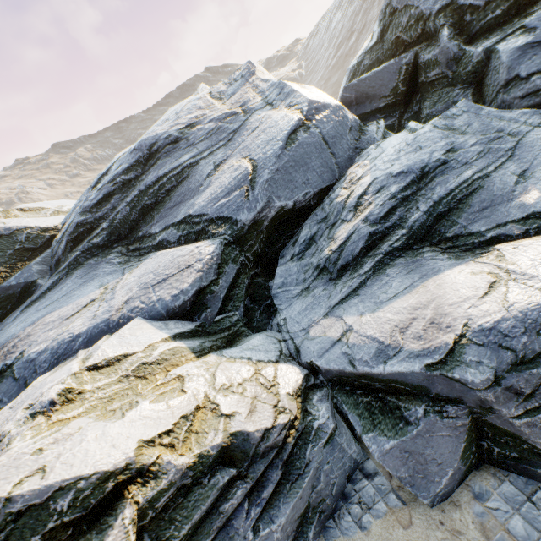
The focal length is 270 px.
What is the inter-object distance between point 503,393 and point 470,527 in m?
1.91

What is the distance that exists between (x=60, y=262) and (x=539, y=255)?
14.3 metres

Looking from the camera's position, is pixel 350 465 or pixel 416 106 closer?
pixel 350 465

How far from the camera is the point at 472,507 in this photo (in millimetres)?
3559

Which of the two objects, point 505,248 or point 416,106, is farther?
point 416,106

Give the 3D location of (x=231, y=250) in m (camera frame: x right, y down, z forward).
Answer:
(-0.93, -0.47, 6.43)

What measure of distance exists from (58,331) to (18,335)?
256 cm

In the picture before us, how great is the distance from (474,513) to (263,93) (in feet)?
39.2

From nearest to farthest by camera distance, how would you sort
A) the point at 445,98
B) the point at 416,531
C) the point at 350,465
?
1. the point at 416,531
2. the point at 350,465
3. the point at 445,98

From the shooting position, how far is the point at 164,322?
5.44 metres

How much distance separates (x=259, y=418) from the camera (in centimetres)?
384

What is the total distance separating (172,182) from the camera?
9547 millimetres

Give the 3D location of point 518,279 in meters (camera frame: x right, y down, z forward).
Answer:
(3.19, 0.11, 3.47)

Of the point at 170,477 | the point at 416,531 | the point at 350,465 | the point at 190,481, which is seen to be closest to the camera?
the point at 170,477

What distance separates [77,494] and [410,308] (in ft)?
15.2

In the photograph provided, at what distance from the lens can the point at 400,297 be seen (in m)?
4.36

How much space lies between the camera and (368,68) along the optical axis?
40.4ft

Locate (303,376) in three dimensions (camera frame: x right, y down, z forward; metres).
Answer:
(0.57, 1.85, 4.72)

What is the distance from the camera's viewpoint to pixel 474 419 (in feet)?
11.4

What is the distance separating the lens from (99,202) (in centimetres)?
1046

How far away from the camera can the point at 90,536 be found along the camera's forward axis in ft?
9.07

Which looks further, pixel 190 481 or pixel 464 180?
pixel 464 180

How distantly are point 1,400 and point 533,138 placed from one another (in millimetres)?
11985
